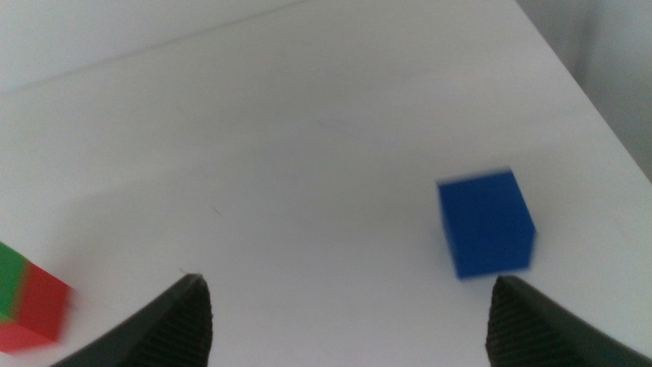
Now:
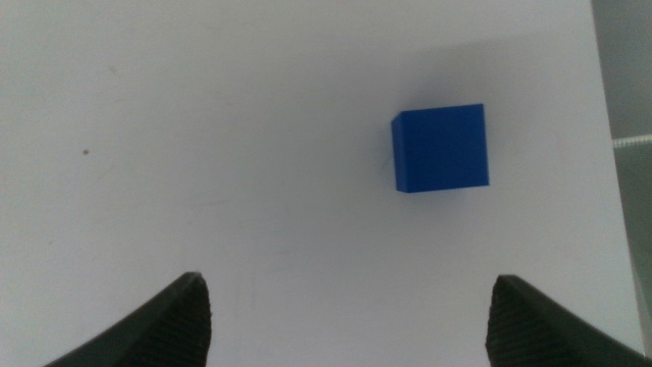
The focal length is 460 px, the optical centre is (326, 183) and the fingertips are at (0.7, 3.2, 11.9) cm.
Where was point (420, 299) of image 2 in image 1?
out of view
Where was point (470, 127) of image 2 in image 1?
[505, 190]
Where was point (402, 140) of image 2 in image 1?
[445, 209]
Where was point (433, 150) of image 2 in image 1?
[474, 211]
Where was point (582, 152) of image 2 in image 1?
[641, 231]
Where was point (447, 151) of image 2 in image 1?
[487, 210]
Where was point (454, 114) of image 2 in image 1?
[488, 183]
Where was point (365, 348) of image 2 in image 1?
out of view
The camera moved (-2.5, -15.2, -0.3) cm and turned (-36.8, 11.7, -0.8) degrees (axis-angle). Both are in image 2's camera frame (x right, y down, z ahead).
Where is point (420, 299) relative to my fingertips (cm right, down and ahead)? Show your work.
Match in image 1: out of view, so can't triangulate
Estimated depth ≈ 32.4 cm
Right of the camera = (x − centre x) × depth ÷ focal length = (420 − 326) × 32.4 ÷ 460 = 6.6 cm
Down from the camera = (y − centre y) × depth ÷ focal length = (299 − 183) × 32.4 ÷ 460 = 8.2 cm
Offset = (right, down, depth) − fingertips = (6.6, 8.2, 32.4) − (0.7, 3.2, 11.9) = (5.9, 5.0, 20.5) cm
Between the fingers? no
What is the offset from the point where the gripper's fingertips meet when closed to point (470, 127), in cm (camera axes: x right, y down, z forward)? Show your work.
Match in image 1: (505, 190)
Lens distortion: small
Corrected for the turn = (505, 190) rotated by (36.8, -11.7, 0.8) degrees = (430, -138)
Shift in y = -138 − 127 = -265 px
Pixels from centre = -138 − 183 = -321 px
Depth = (focal length × move down − pixels from centre × move ahead) ÷ shift = (460 × (-15.2) − (-321) × (-0.3)) ÷ (-265) = (-6992 − 96.3) ÷ (-265) = -7088.3 ÷ (-265) = 26.7 cm
Right of the camera = (x − centre x) × depth ÷ focal length = (470 − 326) × 26.7 ÷ 460 = 8.4 cm
Down from the camera = (y − centre y) × depth ÷ focal length = (127 − 183) × 26.7 ÷ 460 = -3.3 cm
Offset = (right, down, depth) − fingertips = (8.4, -3.3, 26.7) − (0.7, 3.2, 11.9) = (7.7, -6.5, 14.8) cm
Between the fingers? no
